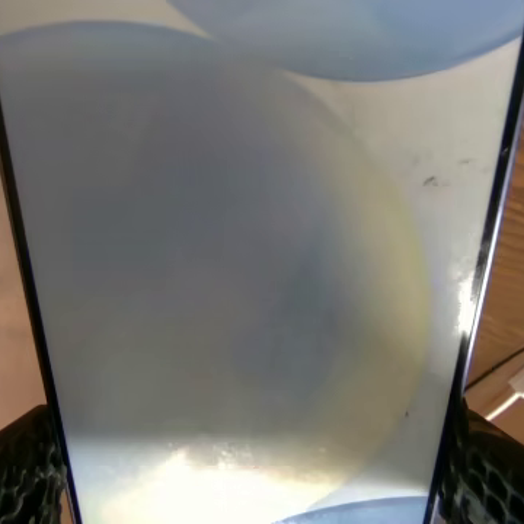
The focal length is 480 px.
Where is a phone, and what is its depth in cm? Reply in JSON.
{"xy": [256, 146], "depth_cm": 7.0}
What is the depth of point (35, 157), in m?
0.070
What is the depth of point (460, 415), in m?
0.086
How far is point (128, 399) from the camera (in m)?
0.085
